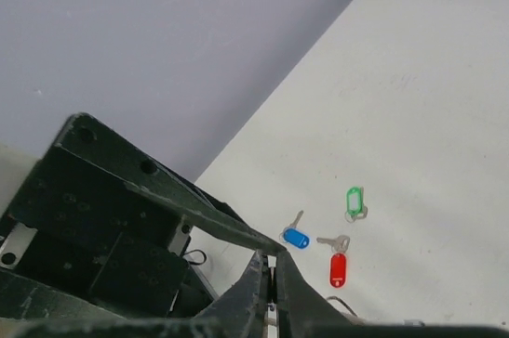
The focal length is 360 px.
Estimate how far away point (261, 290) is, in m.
0.100
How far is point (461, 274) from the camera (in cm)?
41.3
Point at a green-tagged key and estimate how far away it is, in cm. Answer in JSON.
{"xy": [356, 211], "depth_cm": 52.2}
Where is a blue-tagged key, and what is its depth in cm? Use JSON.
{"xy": [290, 234], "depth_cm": 56.6}
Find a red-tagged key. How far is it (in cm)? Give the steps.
Pixel: (338, 260)
Opposite edges: (338, 253), (338, 287)
Size in the image = 287 - 253 = 34 px
True size ≈ 4.7 cm
Depth = focal length * true size / size in the image = 360 * 4.7 / 34 = 49.8 cm
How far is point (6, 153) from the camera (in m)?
0.164
